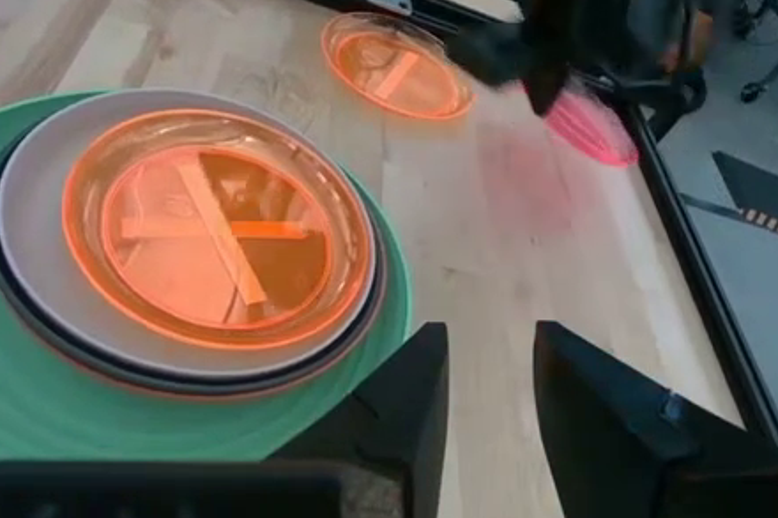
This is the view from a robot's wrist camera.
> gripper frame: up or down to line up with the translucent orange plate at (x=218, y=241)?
down
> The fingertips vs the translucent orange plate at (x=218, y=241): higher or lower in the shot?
lower
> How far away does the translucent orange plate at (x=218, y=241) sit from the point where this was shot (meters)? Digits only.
0.306
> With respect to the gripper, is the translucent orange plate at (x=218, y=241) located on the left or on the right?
left
